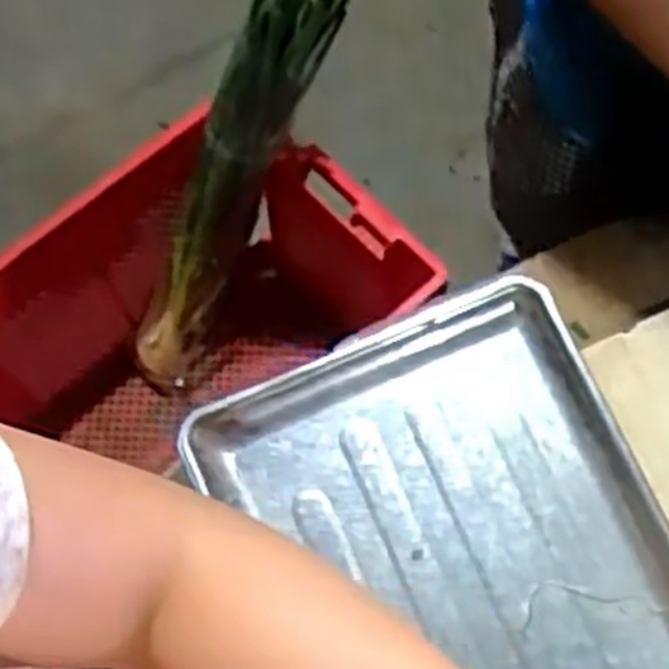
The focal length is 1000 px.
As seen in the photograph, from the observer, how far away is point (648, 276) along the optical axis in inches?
31.37

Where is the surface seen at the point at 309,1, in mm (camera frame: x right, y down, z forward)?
(-24, -404, 1363)

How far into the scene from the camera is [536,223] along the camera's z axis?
97.8cm

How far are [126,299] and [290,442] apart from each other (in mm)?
1077

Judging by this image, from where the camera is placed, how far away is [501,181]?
101.8 cm

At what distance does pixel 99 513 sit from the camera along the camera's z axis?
34.2cm

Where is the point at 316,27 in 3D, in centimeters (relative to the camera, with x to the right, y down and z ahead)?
(-1.6, -37.9, 137.8)

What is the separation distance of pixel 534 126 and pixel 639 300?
0.224 metres

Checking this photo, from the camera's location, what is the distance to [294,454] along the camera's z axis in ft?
2.001

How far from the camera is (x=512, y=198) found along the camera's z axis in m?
1.001

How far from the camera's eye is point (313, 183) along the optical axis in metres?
1.433

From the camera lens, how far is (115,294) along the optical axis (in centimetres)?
164.0

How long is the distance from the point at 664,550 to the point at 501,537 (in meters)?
0.096

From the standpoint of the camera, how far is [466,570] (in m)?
0.571

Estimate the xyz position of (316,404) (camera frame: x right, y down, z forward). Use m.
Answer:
(-0.010, 0.045, 0.617)
